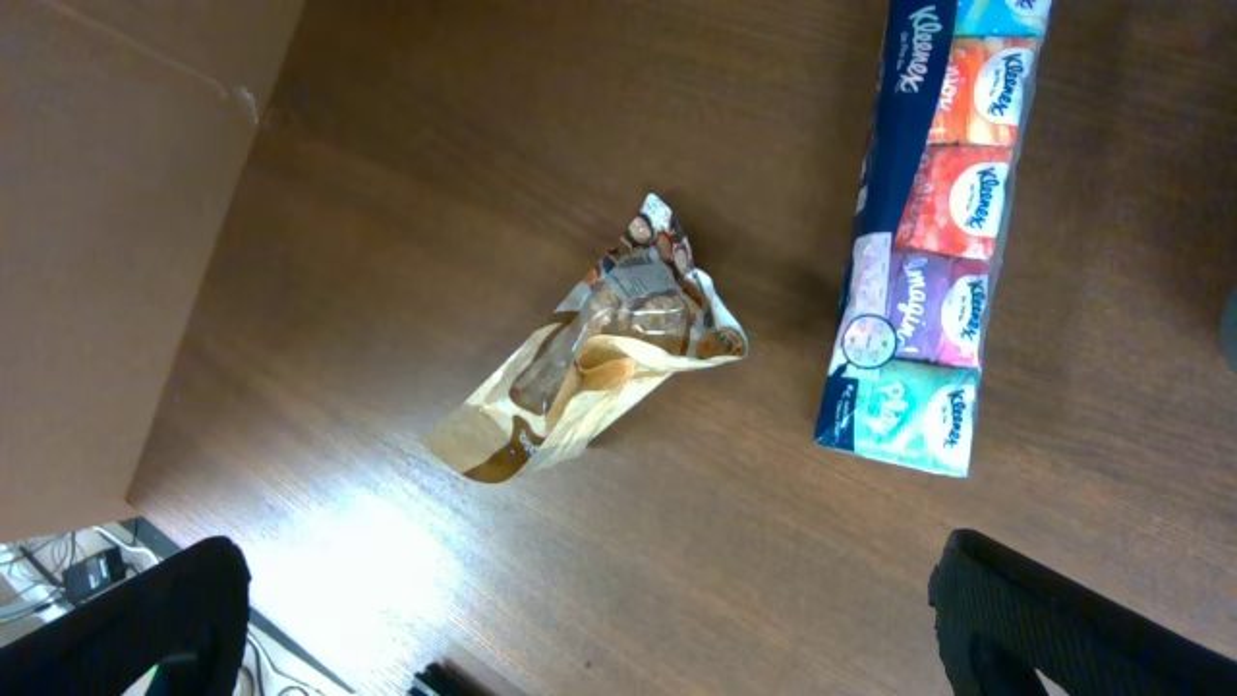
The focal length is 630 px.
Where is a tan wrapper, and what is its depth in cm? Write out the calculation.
Position in the image: (642, 327)
Edges: (510, 477), (700, 271)
Apparent size = √((700 - 510)² + (477 - 271)²) = 280 px
True size ≈ 16.7 cm
Depth = focal length · true size / apparent size = 630 · 16.7 / 280 = 37.6 cm
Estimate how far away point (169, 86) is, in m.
0.473
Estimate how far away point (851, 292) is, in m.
0.320
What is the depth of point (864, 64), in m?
0.377
